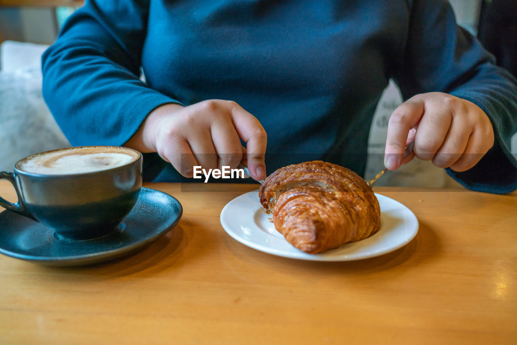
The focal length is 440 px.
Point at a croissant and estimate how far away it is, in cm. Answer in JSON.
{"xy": [320, 206], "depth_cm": 35.1}
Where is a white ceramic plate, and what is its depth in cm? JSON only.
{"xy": [273, 243], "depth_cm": 34.8}
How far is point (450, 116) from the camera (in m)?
0.453
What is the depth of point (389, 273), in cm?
33.3
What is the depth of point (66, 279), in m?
0.324
